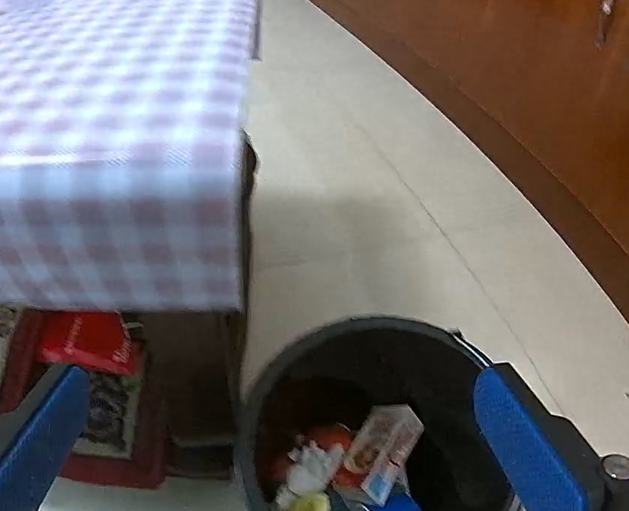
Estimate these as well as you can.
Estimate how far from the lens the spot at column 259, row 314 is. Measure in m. 0.696 metres.
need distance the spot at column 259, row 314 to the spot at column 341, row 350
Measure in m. 0.302 metres.
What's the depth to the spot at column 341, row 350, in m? 0.414 metres.
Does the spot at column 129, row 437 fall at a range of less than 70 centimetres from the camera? Yes.
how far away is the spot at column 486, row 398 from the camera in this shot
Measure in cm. 10.4 centimetres.
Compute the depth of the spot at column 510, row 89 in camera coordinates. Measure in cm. 93.1 centimetres.
